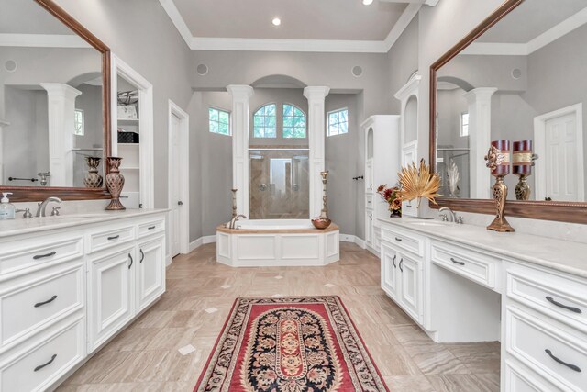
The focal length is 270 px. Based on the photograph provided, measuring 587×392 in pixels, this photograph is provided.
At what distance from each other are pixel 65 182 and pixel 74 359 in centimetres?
124

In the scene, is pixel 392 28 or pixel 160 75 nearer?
pixel 160 75

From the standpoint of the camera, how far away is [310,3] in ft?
12.2

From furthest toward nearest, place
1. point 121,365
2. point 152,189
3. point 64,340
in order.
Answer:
point 152,189 → point 121,365 → point 64,340

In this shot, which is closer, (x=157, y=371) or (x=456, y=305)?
(x=157, y=371)

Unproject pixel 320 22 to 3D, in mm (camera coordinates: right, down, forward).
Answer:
(415, -2658, 4141)

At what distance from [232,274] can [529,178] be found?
3.06m

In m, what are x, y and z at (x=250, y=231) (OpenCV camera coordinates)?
(-0.60, 0.50, 3.77)

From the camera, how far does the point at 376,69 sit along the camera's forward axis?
4.79 m

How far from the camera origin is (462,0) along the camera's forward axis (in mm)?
2281

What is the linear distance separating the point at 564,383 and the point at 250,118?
607 cm

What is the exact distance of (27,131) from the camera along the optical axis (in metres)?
1.70

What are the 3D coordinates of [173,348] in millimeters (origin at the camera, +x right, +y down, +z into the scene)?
(-802, 1021, 1811)

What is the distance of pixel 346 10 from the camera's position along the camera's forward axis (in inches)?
152

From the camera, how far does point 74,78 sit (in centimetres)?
204

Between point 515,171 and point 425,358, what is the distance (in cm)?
132

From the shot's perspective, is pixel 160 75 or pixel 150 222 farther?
pixel 160 75

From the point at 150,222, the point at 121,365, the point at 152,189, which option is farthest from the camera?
the point at 152,189

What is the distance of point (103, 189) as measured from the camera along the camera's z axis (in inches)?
94.3

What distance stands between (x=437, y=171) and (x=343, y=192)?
122 inches

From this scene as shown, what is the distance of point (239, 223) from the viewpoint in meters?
4.65

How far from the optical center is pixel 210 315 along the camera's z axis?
229 cm

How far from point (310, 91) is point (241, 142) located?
4.89 ft
